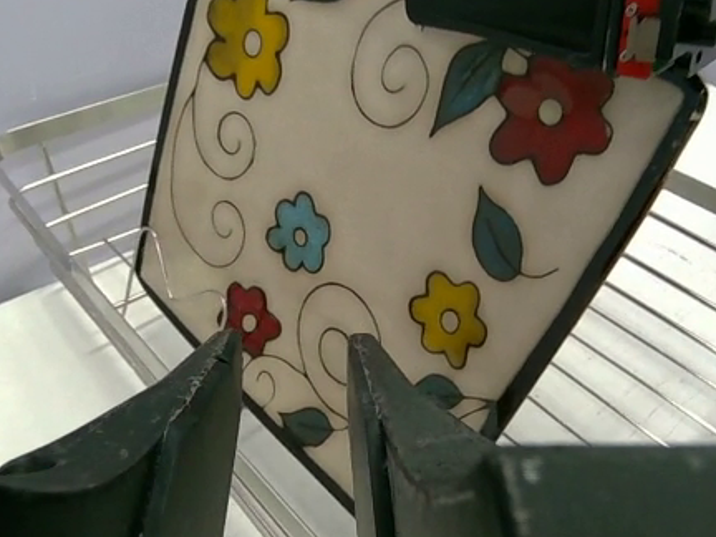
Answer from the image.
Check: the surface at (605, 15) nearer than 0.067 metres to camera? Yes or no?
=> No.
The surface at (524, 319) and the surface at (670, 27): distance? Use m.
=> 0.107 metres.
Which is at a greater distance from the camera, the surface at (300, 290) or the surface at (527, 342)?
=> The surface at (300, 290).
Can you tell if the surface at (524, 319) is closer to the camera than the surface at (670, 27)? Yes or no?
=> No.
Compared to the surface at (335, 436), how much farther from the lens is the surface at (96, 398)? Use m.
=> 0.085 metres.
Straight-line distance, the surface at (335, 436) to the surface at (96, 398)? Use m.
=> 0.165 metres.
